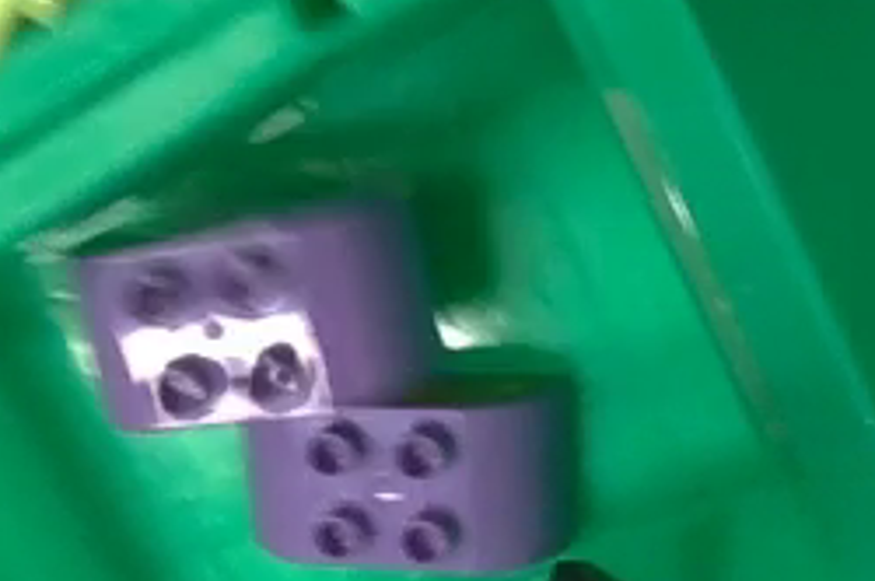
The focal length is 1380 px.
In this image, is the purple brick seen at [292, 316] narrower than 0.061 m? (Y/N)
=> Y
Tell me the actual length of the purple brick seen at [292, 316]. Roughly is fine. Answer in a sentence.
=> I'd put the purple brick seen at [292, 316] at 0.06 m.
Range to the purple brick seen at [292, 316]? Roughly is fine. Answer in a sentence.
=> I'd estimate 0.22 m.
